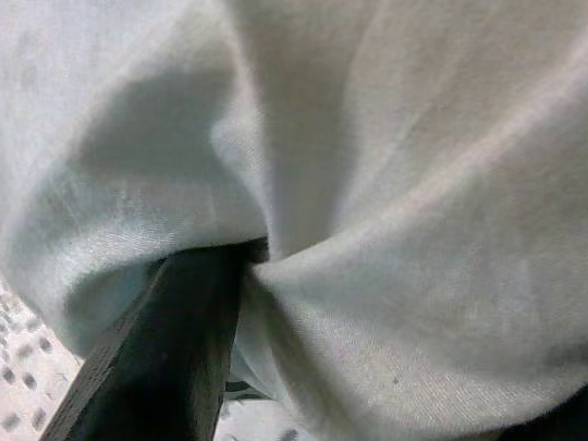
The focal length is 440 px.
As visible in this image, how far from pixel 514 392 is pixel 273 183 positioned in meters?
0.04

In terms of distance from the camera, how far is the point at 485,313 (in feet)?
0.18

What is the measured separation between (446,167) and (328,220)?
0.071 ft

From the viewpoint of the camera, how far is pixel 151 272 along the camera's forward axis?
80 mm

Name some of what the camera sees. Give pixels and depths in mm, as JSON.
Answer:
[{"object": "pillow", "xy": [395, 158], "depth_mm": 60}]

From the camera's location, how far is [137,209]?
0.08 m

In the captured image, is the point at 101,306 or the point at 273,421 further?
the point at 273,421

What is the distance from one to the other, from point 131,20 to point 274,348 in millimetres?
62

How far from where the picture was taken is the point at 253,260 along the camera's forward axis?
8.1 centimetres

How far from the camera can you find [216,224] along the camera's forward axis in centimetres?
7.6

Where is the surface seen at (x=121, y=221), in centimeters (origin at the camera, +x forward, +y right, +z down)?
(7.8, -3.0, 0.0)

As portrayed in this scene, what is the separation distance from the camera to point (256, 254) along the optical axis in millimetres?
81

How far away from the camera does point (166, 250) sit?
76mm

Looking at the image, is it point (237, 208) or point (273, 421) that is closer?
point (237, 208)

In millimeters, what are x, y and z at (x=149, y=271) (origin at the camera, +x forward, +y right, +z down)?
(80, -26, 9)

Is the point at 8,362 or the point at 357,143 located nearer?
the point at 357,143

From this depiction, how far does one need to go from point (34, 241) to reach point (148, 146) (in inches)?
1.34

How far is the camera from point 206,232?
0.251 ft
